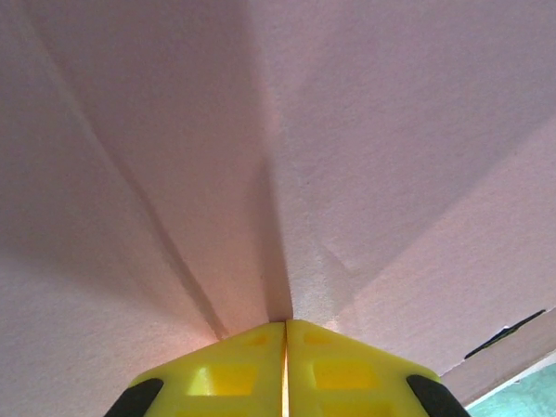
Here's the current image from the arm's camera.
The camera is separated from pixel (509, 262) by 12.1 cm.
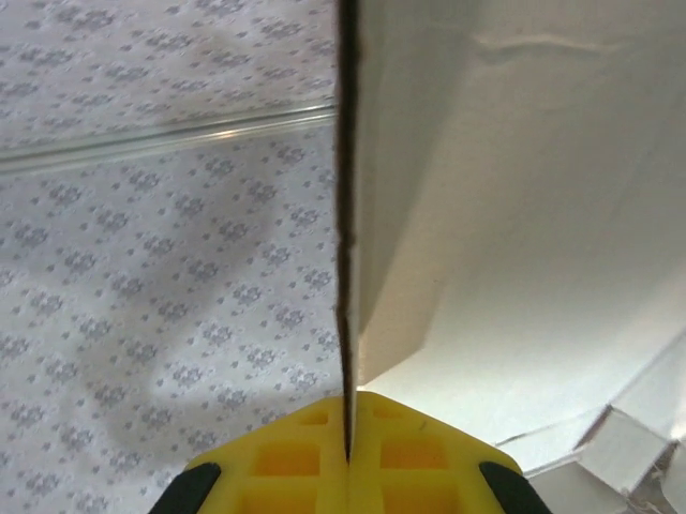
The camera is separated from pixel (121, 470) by 70.4 cm.
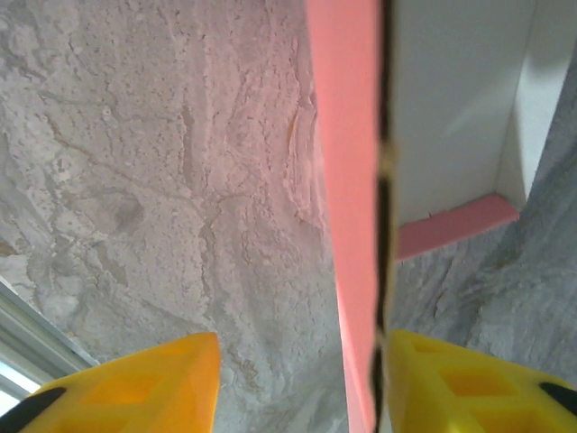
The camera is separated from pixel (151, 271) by 22.2 cm.
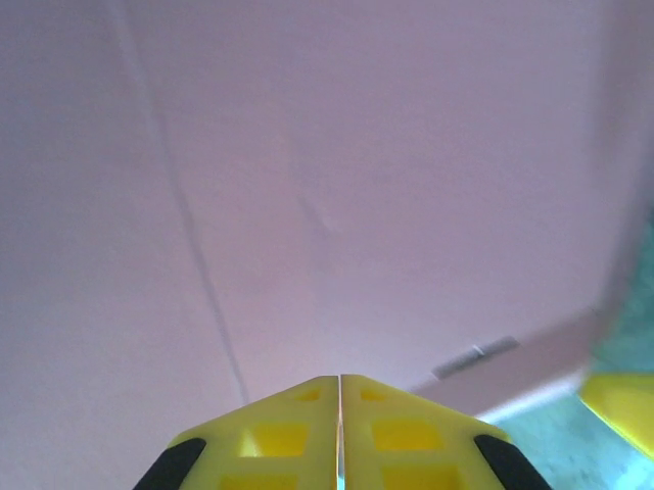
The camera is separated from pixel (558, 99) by 12.3 cm.
